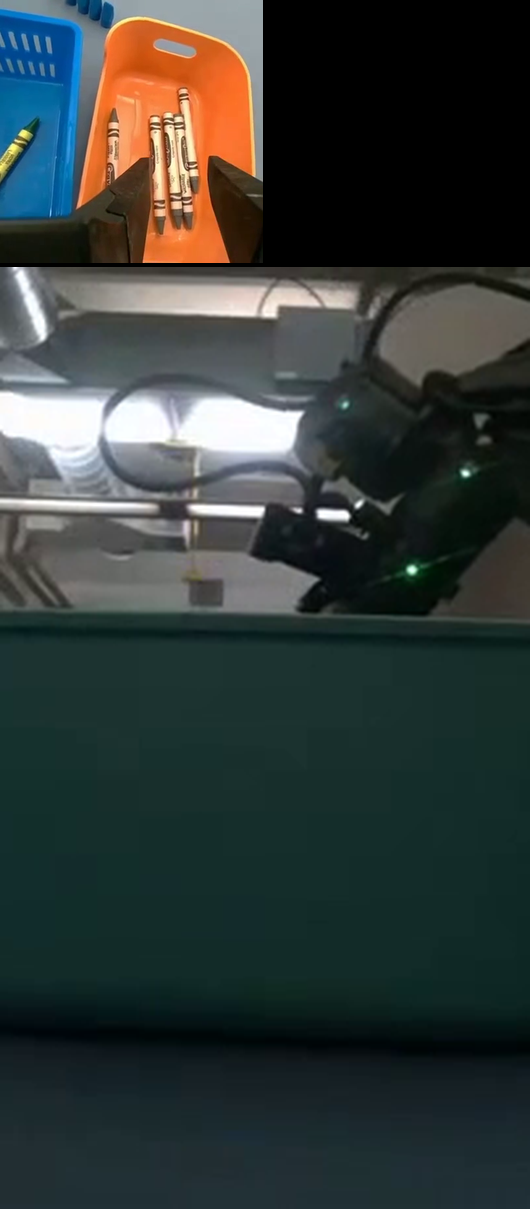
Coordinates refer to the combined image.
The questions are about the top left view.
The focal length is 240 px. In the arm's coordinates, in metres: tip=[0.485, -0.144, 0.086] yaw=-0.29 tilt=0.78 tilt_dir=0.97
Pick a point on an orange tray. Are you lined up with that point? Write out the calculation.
Orange tray: at (229, 102)
Going straight down, the gripper lands at: (138, 193)
Offset right in the picture ≈ 0.058 m
Offset up in the picture ≈ 0.064 m
Picture right, in the arm's axes = (cos(yaw), sin(yaw)) = (cos(-0.29), sin(-0.29)) = (0.958, -0.286)
Picture up, in the arm's axes = (-sin(yaw), cos(yaw)) = (0.286, 0.958)
Move = offset right × picture right + offset up × picture up = 0.058 × (0.958, -0.286) + 0.064 × (0.286, 0.958) = (0.074, 0.045) m
New position = tip + move = (0.485, -0.144) + (0.074, 0.045) = (0.559, -0.099) m
Distance to move = √(0.074² + 0.045²) = 0.087 m
Lined up (within 0.02 m)? 0.087 ≥ 0.02, so no
